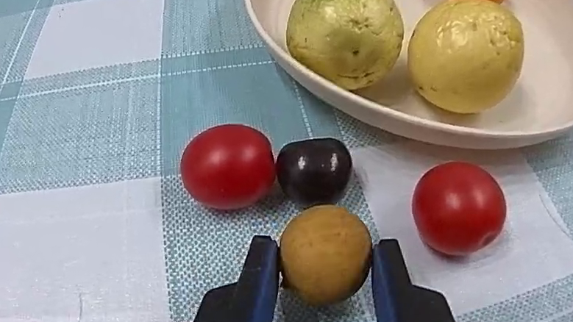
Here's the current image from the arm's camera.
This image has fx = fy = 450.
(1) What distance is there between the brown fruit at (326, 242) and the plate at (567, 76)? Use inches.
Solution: Close to 7 inches.
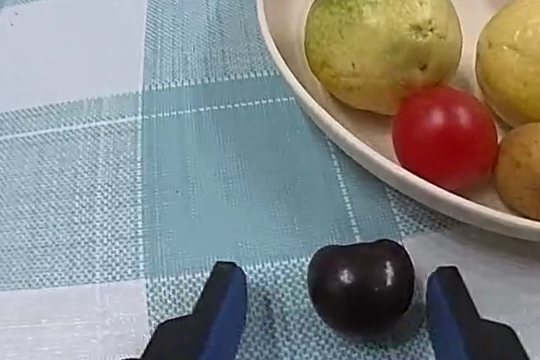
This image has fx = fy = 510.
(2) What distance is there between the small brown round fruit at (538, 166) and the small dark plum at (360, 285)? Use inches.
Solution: Close to 2 inches.
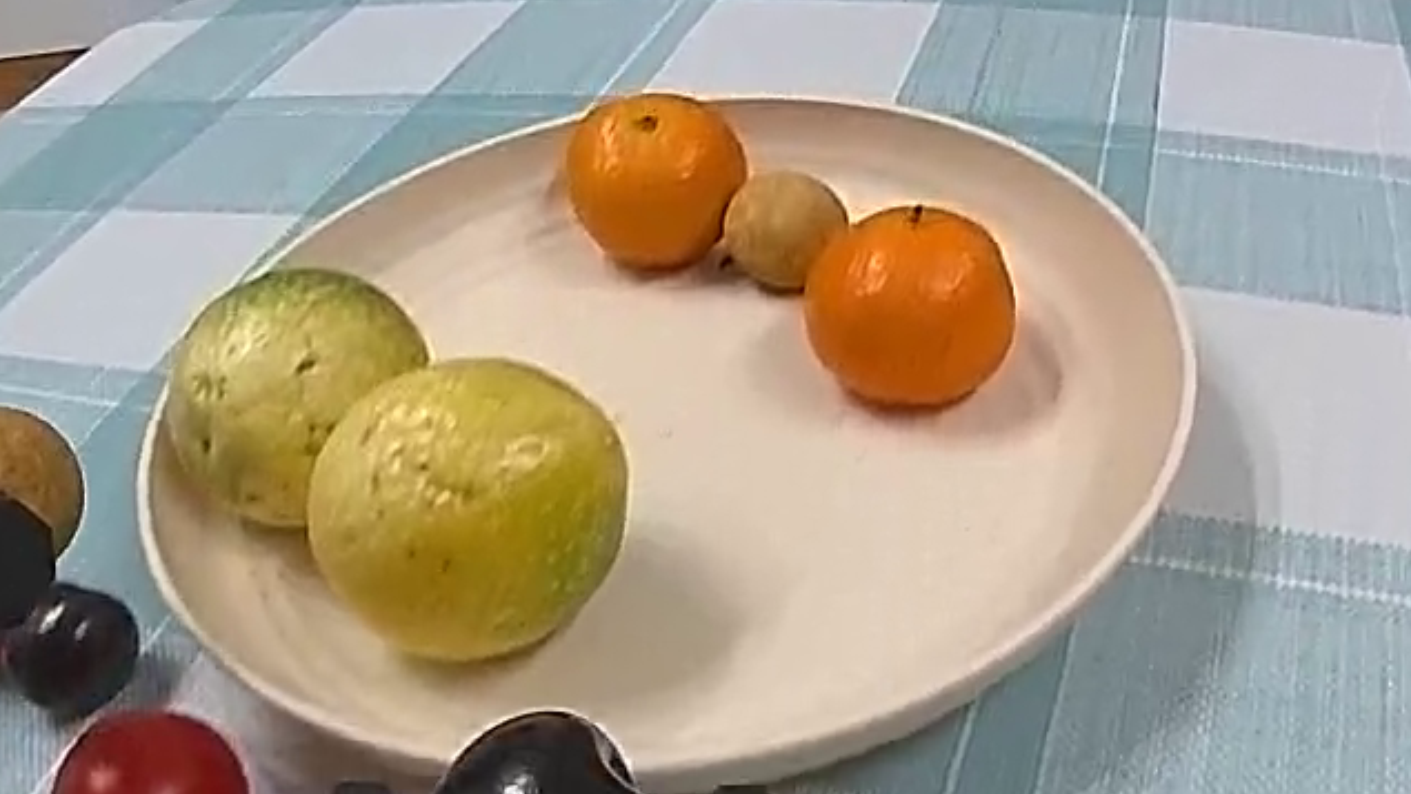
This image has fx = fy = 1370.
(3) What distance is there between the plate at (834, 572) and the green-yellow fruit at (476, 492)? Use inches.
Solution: Close to 3 inches.
